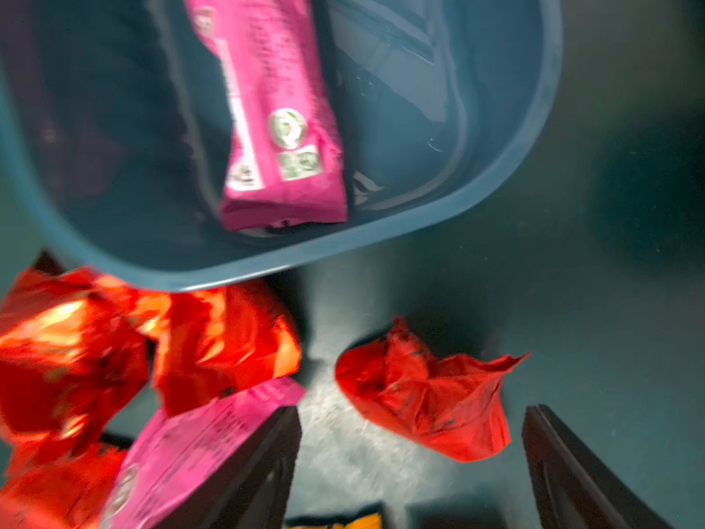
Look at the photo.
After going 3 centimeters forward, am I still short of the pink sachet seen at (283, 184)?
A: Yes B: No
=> A: Yes
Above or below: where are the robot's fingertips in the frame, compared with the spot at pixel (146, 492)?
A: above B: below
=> A: above
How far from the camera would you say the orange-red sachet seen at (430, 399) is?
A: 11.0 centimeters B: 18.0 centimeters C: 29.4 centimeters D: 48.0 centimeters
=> A: 11.0 centimeters
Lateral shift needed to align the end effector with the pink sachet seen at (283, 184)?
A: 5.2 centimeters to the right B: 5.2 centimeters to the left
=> B: 5.2 centimeters to the left
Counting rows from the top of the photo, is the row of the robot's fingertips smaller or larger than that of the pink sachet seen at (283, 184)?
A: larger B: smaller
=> A: larger
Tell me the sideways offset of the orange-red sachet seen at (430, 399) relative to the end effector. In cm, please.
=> 0.8 centimeters to the right
